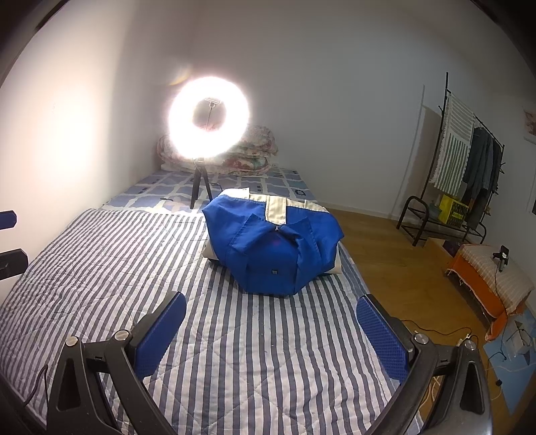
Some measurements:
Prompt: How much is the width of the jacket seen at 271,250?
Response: I'd put it at 29.0 centimetres.

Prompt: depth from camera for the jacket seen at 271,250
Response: 41.5 centimetres from the camera.

